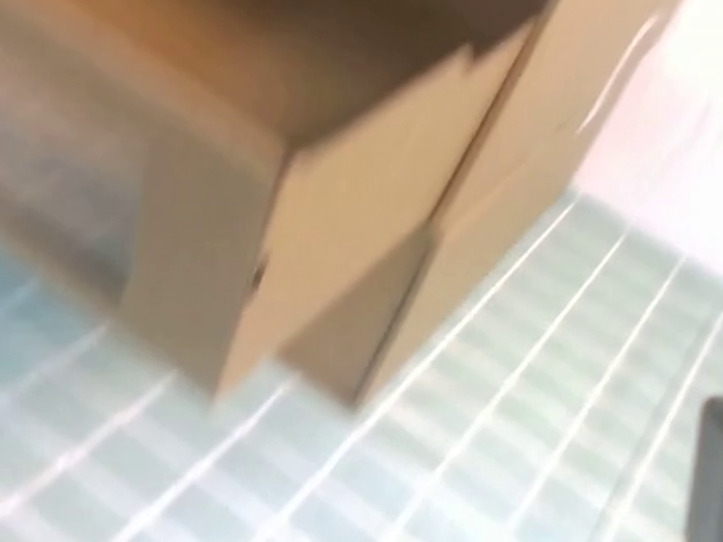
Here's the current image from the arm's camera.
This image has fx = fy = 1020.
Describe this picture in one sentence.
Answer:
A blurry, tilted view shows open brown boxes standing on a pale green surface with white lines, with a whitish area at the upper right.
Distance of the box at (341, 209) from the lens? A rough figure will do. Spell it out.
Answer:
fourteen inches
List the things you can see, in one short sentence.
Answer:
I can see brown boxes, a pale green surface with white lines, a whitish area and a dark grey object at the right edge.
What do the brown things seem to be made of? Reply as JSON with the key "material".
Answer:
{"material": "cardboard"}
